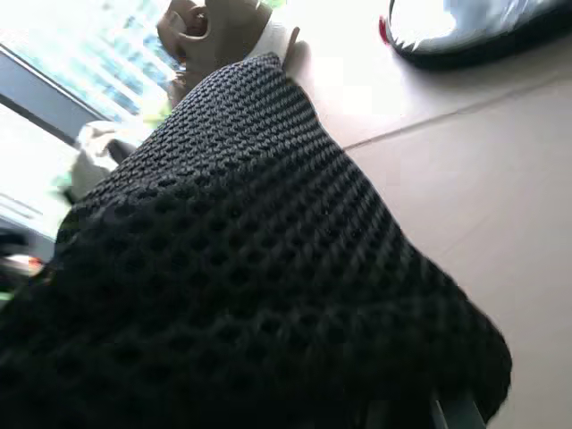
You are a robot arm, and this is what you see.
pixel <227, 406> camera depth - 0.06m.
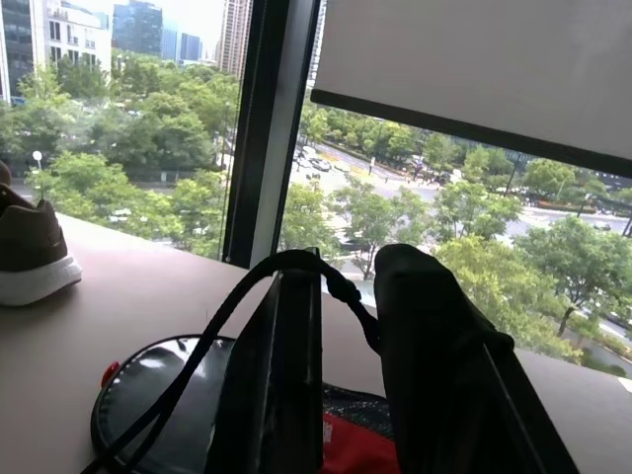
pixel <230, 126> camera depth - 0.82m.
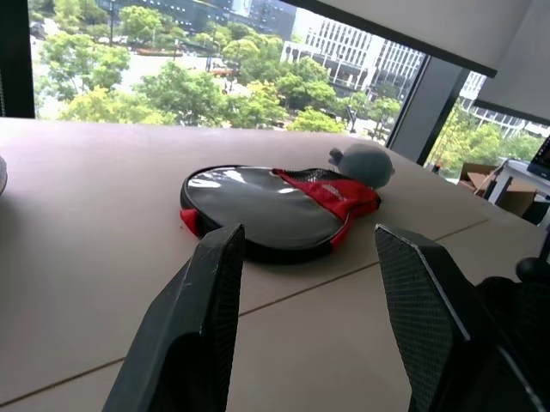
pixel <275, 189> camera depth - 0.47m.
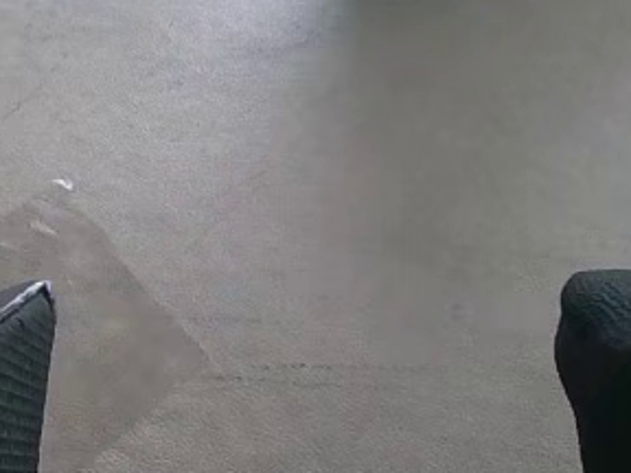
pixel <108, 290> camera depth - 0.15m.
